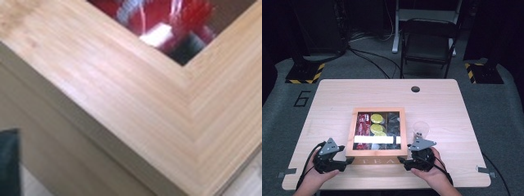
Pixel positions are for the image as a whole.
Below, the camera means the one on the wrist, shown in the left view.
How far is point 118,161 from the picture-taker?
0.09m

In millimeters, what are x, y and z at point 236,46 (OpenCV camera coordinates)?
(25, -12, 101)

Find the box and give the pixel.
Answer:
(89, 74)

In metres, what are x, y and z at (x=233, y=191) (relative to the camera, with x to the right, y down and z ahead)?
(0.042, 0.039, 0.171)

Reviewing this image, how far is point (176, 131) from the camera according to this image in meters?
0.09

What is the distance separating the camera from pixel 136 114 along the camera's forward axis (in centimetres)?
8.9

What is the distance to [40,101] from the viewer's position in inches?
4.13

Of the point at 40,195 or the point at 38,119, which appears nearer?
the point at 38,119

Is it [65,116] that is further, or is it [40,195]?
[40,195]

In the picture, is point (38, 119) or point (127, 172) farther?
point (38, 119)

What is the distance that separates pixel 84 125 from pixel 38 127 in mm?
31

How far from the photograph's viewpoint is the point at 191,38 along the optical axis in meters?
0.12

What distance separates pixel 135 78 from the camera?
0.09 m

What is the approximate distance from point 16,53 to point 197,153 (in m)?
0.05

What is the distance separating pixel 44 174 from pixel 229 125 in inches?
3.47

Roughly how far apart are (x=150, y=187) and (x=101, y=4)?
0.201 ft

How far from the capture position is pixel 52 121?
0.11 metres

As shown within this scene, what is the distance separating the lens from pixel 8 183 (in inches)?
3.41
